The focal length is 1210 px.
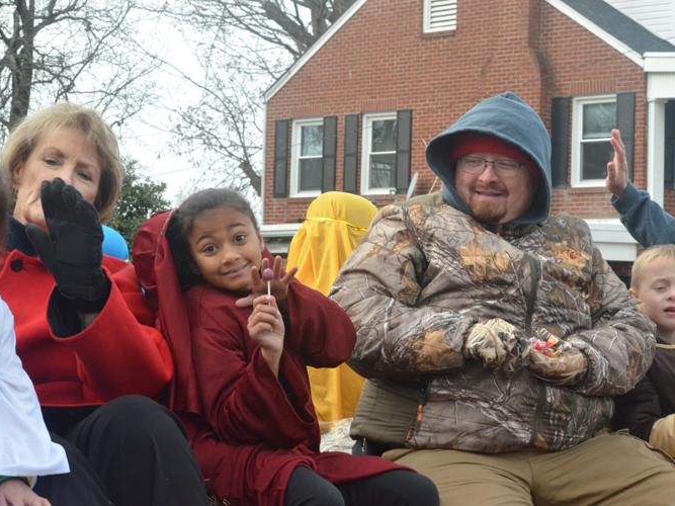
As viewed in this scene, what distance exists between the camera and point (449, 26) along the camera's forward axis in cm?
2405

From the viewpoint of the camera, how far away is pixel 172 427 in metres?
3.01

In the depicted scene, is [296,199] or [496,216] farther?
[296,199]

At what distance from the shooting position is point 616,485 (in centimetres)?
387

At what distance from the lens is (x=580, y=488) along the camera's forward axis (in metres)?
3.85

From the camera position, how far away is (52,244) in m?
3.09

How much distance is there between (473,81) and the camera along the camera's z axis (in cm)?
2323

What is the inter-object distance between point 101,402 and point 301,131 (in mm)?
23129

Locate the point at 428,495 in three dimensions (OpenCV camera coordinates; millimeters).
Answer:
(256, 681, 3412)

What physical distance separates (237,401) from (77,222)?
689 millimetres

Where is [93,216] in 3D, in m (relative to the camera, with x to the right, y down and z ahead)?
(-0.62, -0.09, 3.07)

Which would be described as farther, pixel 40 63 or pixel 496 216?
pixel 40 63

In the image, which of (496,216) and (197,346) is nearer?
(197,346)

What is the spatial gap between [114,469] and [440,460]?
45.5 inches

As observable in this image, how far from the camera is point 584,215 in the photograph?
21924 mm

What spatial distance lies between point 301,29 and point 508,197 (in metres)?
27.3

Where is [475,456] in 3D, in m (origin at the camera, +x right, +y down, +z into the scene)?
(0.43, 0.64, 3.80)

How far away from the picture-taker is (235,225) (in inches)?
143

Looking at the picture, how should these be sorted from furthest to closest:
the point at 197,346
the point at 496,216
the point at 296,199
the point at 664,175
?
1. the point at 296,199
2. the point at 664,175
3. the point at 496,216
4. the point at 197,346

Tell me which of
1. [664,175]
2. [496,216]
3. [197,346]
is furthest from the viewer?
[664,175]

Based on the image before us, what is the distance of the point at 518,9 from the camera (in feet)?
75.3

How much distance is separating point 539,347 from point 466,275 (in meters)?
0.36

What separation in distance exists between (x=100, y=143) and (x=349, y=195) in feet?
13.9
